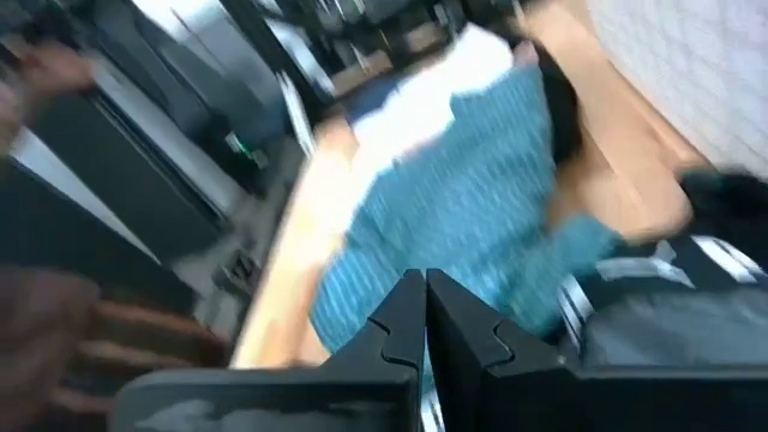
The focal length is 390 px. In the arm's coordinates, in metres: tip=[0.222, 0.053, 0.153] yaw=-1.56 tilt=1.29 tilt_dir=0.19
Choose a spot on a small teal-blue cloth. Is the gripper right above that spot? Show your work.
Small teal-blue cloth: at (451, 215)
Spot straight below the gripper: below the image
Offset right in the image ≈ -0.021 m
Offset up in the image ≈ 0.133 m
Image right, in the arm's axes = (cos(yaw), sin(yaw)) = (cos(-1.56), sin(-1.56)) = (0.011, -1.000)
Image up, in the arm's axes = (-sin(yaw), cos(yaw)) = (1.000, 0.011)
Move = offset right · image right + offset up · image up = -0.021 · (0.011, -1.000) + 0.133 · (1.000, 0.011) = (0.133, 0.022) m
New position = tip + move = (0.222, 0.053) + (0.133, 0.022) = (0.355, 0.075) m
Length of the move = √(0.133² + 0.022²) = 0.135 m
Lined up (within 0.02 m)? 0.135 ≥ 0.02, so no
